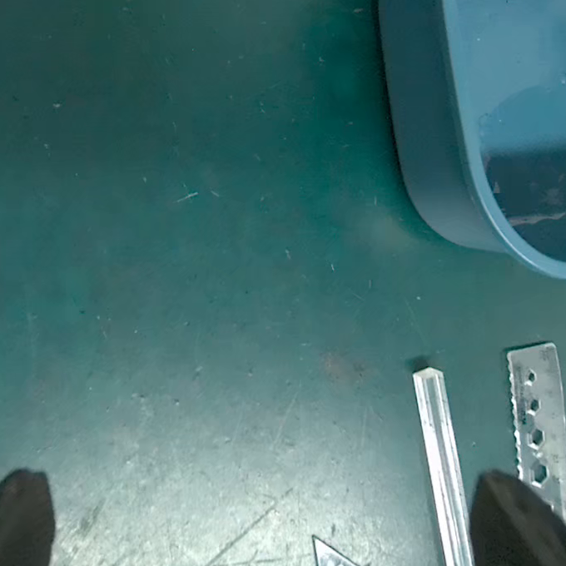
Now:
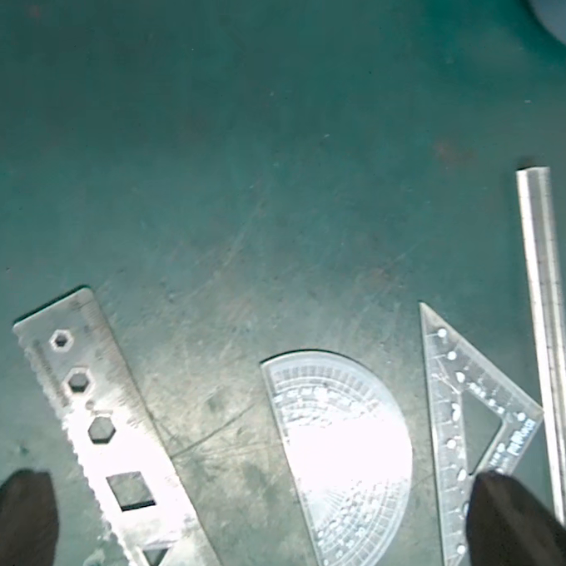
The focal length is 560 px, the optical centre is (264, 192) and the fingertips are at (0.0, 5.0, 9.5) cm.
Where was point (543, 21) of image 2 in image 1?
[425, 219]
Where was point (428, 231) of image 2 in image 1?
[320, 455]
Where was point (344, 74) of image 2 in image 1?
[216, 298]
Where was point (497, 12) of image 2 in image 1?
[380, 208]
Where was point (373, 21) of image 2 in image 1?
[246, 236]
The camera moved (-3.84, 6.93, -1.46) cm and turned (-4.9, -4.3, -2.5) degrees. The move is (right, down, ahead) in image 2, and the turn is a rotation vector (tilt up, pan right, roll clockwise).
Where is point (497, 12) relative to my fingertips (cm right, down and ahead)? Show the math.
Same point in image 1: (380, 208)
Lens distortion: small, but non-square pixels can throw off triangulation
Estimated depth ≈ 26.8 cm
Right of the camera ≈ 11.1 cm
Down from the camera ≈ -8.1 cm
Offset = (right, down, depth) − fingertips = (11.1, -8.1, 26.8) − (0.0, 5.0, 9.5) = (11.1, -13.1, 17.3) cm
Between the fingers? no
